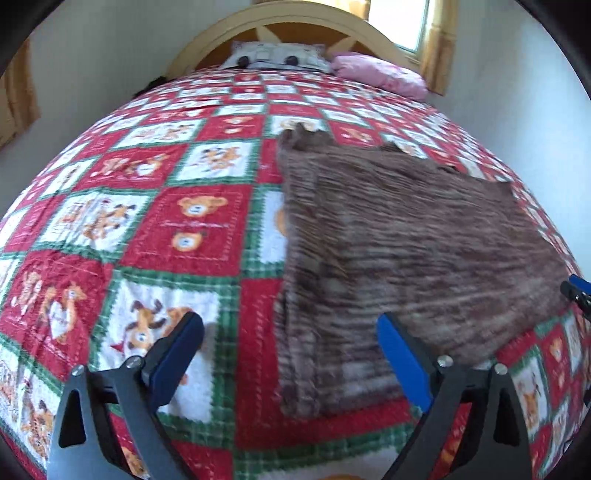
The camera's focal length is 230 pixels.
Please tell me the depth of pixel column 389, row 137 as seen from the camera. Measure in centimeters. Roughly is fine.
33
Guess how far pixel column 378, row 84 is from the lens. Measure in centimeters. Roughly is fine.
92
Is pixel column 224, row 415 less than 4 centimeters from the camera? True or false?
False
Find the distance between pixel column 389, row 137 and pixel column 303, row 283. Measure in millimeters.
342
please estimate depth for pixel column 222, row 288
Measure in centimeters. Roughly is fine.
13
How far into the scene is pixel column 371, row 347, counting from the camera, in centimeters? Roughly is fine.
11
